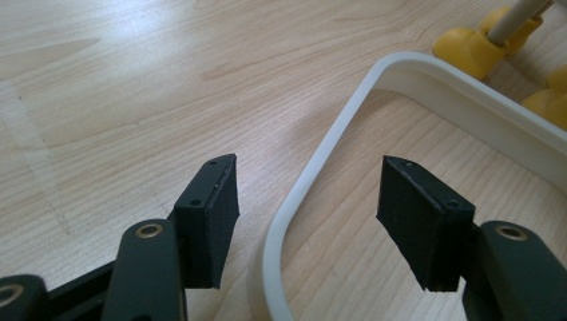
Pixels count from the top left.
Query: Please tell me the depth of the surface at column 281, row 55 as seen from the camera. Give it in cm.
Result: 19.0 cm
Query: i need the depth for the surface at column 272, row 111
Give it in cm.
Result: 16.7 cm
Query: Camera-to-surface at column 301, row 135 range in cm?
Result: 16.4 cm
